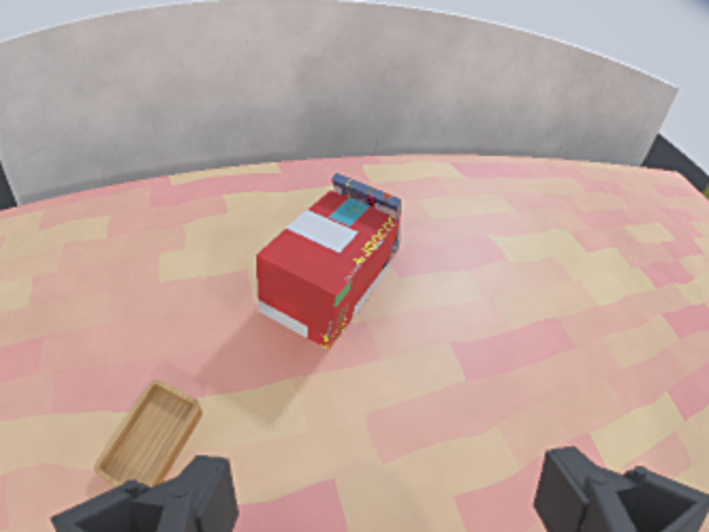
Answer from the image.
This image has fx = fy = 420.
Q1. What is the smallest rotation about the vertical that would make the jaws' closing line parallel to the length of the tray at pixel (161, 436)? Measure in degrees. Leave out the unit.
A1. 70

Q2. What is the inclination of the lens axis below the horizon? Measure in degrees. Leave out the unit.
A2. 43

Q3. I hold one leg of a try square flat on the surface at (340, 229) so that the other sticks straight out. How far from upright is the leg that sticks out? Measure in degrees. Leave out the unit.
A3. 0

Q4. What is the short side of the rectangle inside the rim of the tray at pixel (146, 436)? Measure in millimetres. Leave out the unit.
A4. 30

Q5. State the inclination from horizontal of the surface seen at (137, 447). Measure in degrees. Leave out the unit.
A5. 1

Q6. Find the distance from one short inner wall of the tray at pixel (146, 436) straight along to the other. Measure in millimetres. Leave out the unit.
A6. 63

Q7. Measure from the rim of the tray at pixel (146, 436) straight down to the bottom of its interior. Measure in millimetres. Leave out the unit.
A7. 8

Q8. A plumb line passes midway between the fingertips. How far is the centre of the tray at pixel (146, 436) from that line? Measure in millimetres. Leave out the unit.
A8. 125

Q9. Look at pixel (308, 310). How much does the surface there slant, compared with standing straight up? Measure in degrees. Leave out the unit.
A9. 0

